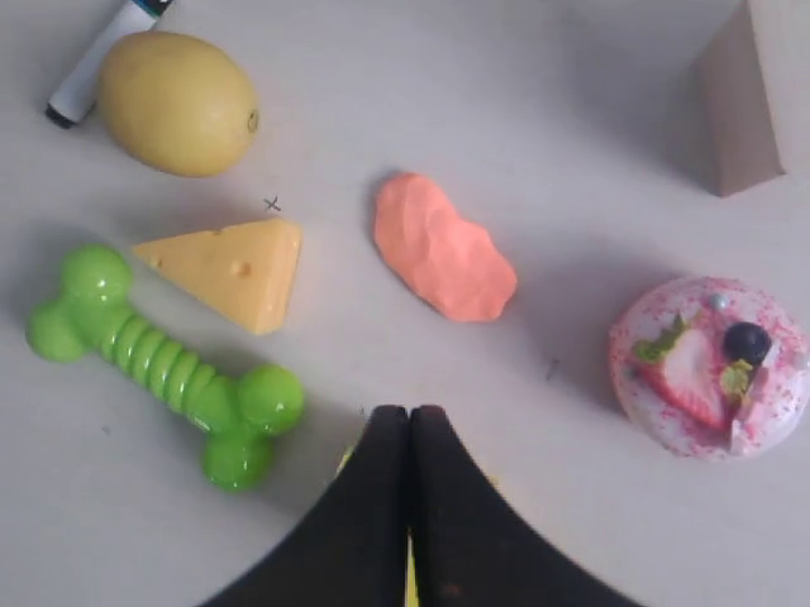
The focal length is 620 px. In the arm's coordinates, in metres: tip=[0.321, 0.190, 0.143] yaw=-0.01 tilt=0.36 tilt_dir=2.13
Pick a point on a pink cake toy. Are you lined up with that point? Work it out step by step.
Pink cake toy: at (710, 361)
Spot straight below the gripper: (472, 335)
Error right in the image ≈ 0.085 m
Error up in the image ≈ 0.003 m
Image right, in the arm's axes = (cos(yaw), sin(yaw)) = (cos(-0.01), sin(-0.01)) = (1.000, -0.010)
Image up, in the arm's axes = (-sin(yaw), cos(yaw)) = (0.010, 1.000)
Move = error right · image right + error up · image up = 0.085 · (1.000, -0.010) + 0.003 · (0.010, 1.000) = (0.085, 0.002) m
New position = tip + move = (0.321, 0.190) + (0.085, 0.002) = (0.406, 0.192) m
Distance to move = √(0.085² + 0.002²) = 0.085 m
Lined up (within 0.02 m)? 0.085 ≥ 0.02, so no
